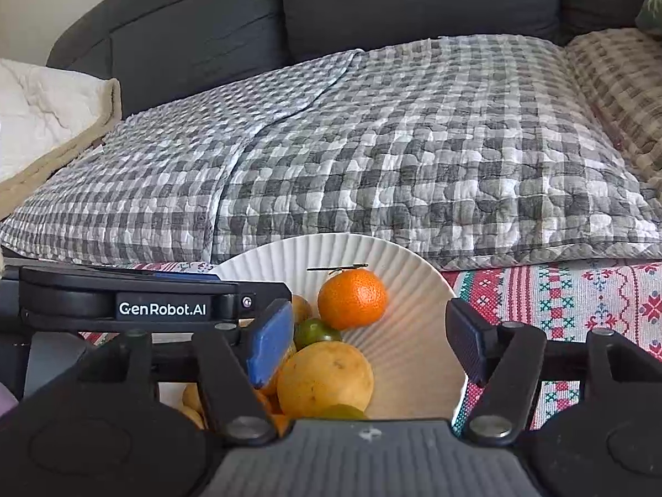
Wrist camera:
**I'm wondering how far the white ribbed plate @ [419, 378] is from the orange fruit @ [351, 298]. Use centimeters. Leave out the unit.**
5.7

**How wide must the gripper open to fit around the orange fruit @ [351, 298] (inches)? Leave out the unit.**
1.5

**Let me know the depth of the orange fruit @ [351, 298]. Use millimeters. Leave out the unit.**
217

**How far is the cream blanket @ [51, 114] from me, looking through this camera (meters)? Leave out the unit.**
0.977

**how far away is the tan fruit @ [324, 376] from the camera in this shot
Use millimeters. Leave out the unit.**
178

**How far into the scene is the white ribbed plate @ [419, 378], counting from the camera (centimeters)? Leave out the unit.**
18.2

